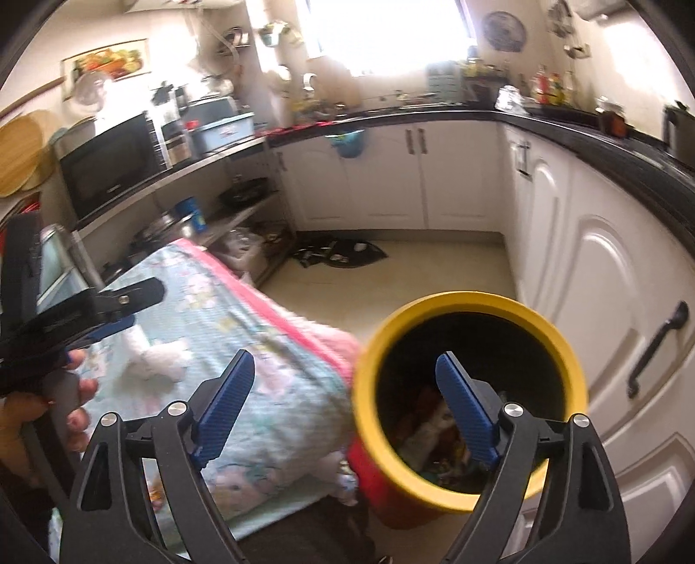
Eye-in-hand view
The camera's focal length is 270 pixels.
**Question:** Is pixel (332, 192) out past 0.6 m from the camera?
[a] No [b] Yes
**Answer:** b

**Question:** Give the 3D distance separating pixel (332, 192) and pixel (333, 412).
[a] 0.90 m [b] 1.41 m [c] 2.21 m [d] 3.45 m
**Answer:** b

**Question:** Can you measure pixel (388, 322) to pixel (253, 281)?
[a] 2.33 m [b] 1.20 m
**Answer:** b

**Question:** Pixel (333, 412) — depth?
[a] 0.12 m [b] 0.23 m [c] 0.04 m [d] 0.07 m
**Answer:** b

**Question:** I'd like to know the distance between pixel (432, 240) and pixel (256, 449).
[a] 1.44 m [b] 0.80 m
**Answer:** a

**Question:** Which one is deeper in the image, pixel (256, 449) or pixel (228, 408)?
[a] pixel (228, 408) [b] pixel (256, 449)
**Answer:** b

**Question:** is pixel (432, 240) further away than 3 m from cam
[a] No [b] Yes
**Answer:** a

